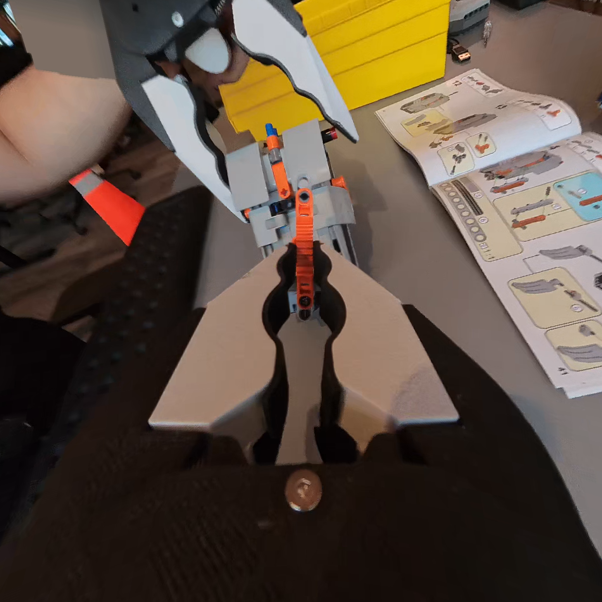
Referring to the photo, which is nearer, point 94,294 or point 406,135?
point 406,135

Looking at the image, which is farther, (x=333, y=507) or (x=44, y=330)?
(x=44, y=330)

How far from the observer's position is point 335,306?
3.92 inches

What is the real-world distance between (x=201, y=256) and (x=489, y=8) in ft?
1.857

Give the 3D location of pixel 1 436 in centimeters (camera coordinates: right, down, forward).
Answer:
(-22.2, 9.8, 24.9)

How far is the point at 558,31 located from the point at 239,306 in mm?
509

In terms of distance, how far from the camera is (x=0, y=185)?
0.327m

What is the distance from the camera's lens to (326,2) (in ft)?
1.451

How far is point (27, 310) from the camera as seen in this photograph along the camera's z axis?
1879 mm

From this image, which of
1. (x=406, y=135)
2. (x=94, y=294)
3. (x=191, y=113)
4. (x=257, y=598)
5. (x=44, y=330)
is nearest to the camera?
(x=257, y=598)

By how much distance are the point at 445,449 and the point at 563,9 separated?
0.577m

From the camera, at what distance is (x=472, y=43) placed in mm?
387

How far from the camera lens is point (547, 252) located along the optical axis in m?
0.195

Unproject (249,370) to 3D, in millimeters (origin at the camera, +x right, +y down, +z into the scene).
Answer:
(-12, 16, 77)

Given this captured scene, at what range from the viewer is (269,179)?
0.630ft

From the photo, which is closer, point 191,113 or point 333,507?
point 333,507

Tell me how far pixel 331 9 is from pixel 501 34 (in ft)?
0.829

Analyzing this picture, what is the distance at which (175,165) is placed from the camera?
2378 mm

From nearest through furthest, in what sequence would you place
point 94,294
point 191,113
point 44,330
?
point 191,113 < point 44,330 < point 94,294

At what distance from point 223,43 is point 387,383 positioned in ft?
0.745

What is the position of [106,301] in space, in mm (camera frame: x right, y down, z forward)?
(-191, -2, 314)

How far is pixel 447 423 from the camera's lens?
0.217 ft

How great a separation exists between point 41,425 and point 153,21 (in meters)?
0.311
